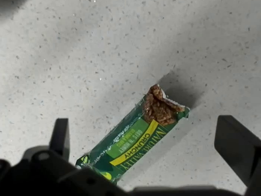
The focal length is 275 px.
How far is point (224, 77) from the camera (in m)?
0.278
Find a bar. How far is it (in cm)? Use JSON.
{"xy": [131, 141], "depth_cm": 26.6}
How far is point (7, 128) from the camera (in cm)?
29.2
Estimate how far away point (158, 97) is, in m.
0.257
